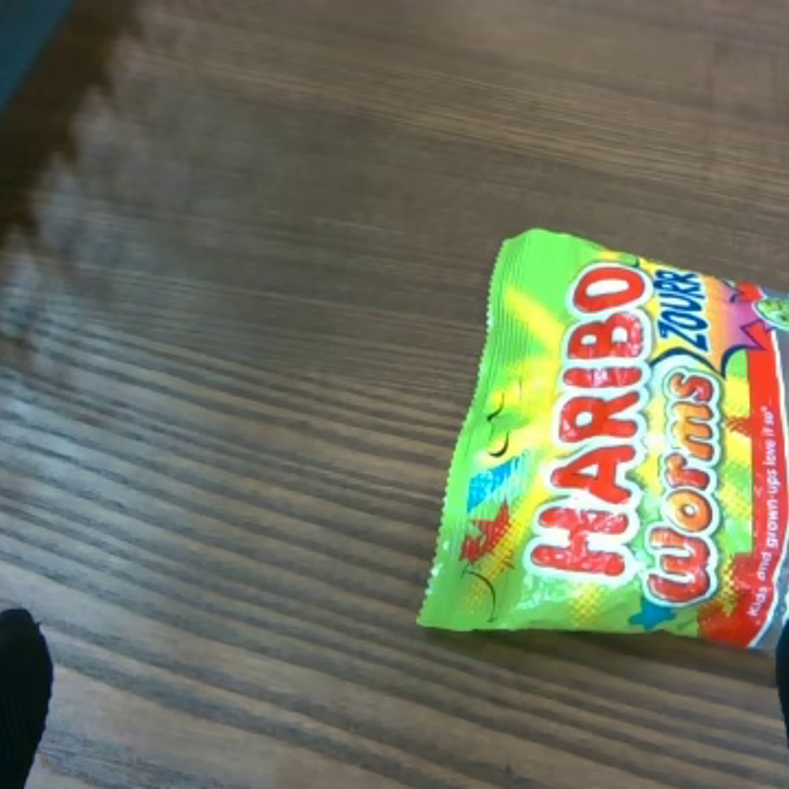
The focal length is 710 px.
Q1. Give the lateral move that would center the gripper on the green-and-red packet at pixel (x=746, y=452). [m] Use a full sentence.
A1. The sideways correction needed to align the end effector with the green-and-red packet at pixel (x=746, y=452) is 0.086 m right.

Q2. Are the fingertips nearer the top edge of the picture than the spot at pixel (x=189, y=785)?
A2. Yes.

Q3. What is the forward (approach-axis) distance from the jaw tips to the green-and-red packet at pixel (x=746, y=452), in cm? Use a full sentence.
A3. Ignoring sideways offset, the green-and-red packet at pixel (x=746, y=452) is ahead of the fingertips along the tool axis by 8.9 cm.

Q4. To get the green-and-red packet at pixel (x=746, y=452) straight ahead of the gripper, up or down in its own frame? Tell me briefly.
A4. You'd move down.

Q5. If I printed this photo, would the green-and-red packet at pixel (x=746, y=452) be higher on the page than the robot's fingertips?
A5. Yes.

